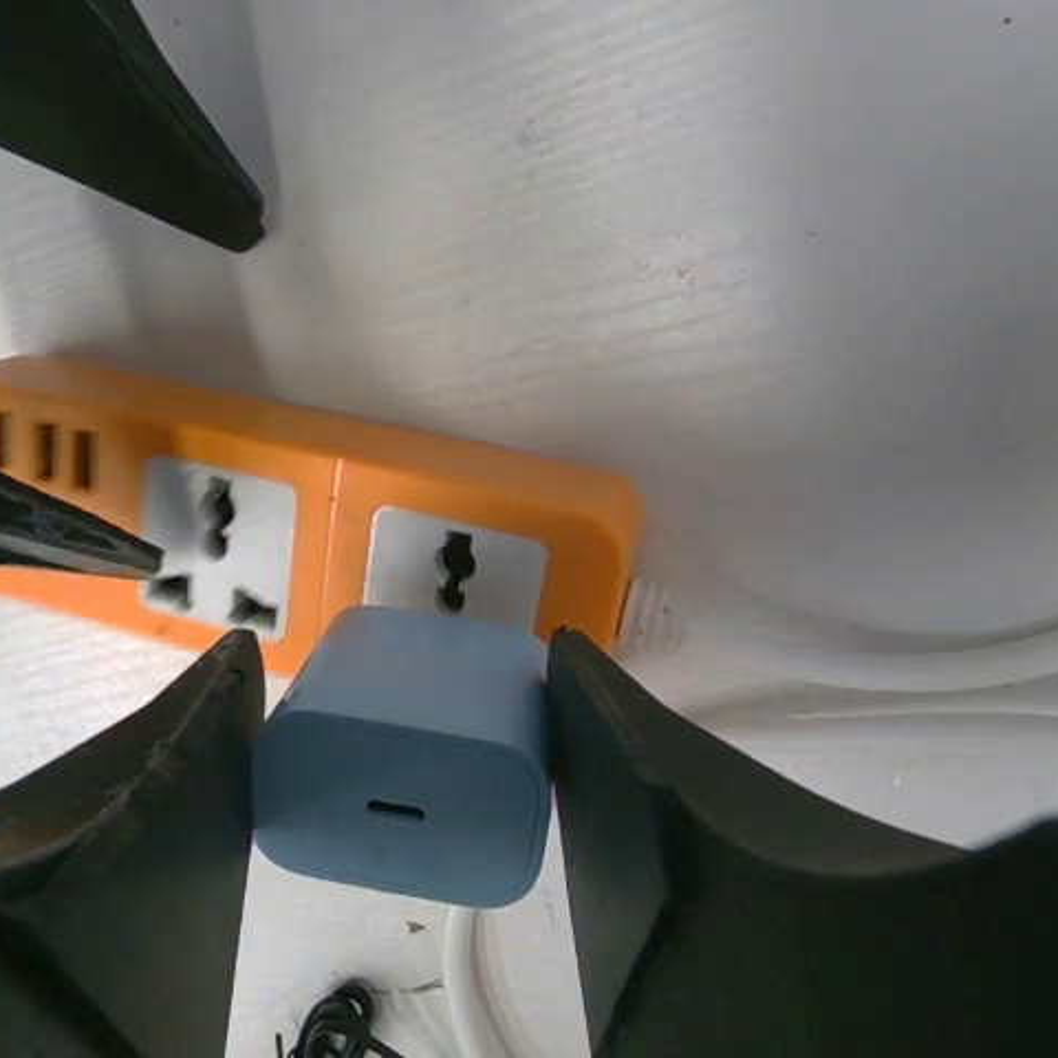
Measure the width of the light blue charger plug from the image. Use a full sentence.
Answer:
Edge to edge, the light blue charger plug spans 0.039 meters.
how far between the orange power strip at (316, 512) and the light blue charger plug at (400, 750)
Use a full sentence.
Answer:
The distance from the orange power strip at (316, 512) to the light blue charger plug at (400, 750) is 0.067 meters.
